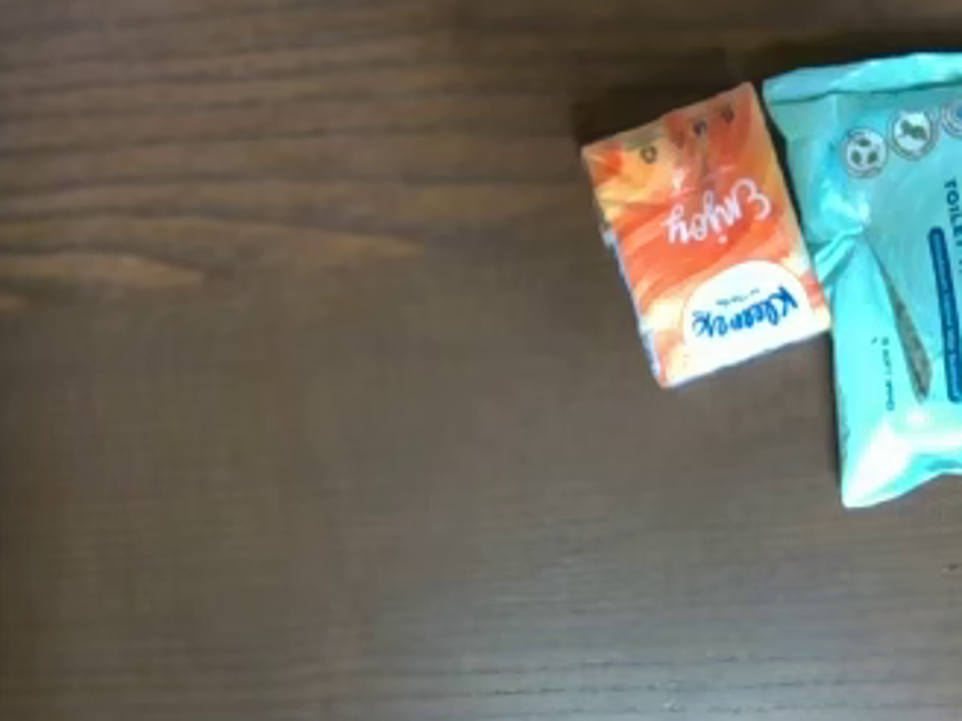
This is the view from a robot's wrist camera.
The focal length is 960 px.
To set a sponge in the same half of the image as the orange packet at (687,174), should the robot put it in the left or right half?

right

For a grab at the centre of this view, which way would the grab be too far relative to the orange packet at (687,174), left or right?

left

